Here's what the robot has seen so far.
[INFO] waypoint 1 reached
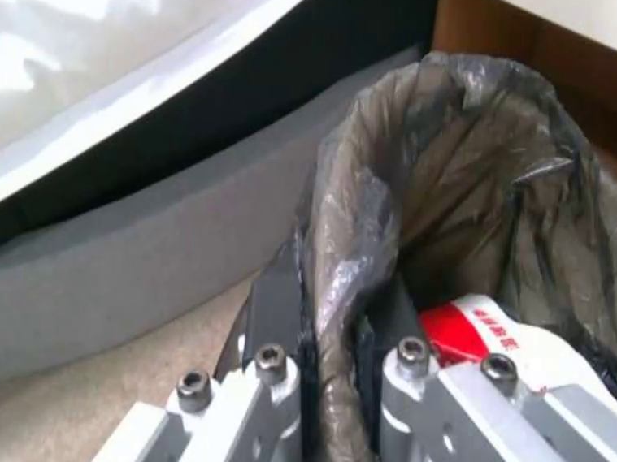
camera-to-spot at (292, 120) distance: 693 millimetres
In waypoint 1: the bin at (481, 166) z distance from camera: 188 millimetres
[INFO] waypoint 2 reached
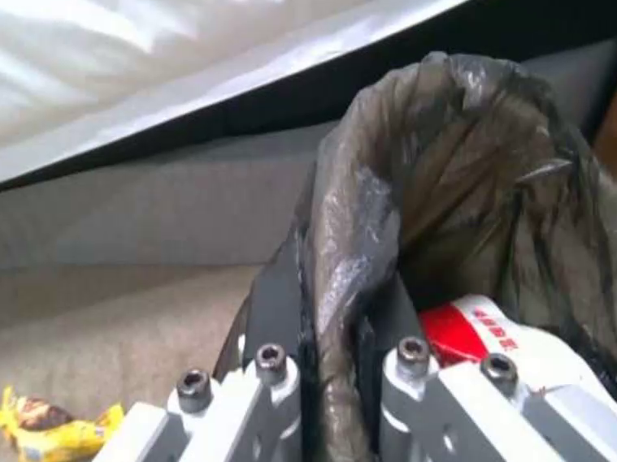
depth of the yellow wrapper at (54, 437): 538 millimetres
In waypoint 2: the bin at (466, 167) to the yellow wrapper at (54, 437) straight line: 612 millimetres
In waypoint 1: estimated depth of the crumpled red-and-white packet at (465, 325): 204 millimetres
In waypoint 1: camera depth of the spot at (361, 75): 741 millimetres
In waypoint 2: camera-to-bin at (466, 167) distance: 183 millimetres
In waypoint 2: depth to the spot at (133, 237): 697 millimetres
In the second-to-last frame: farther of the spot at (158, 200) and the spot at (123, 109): the spot at (158, 200)
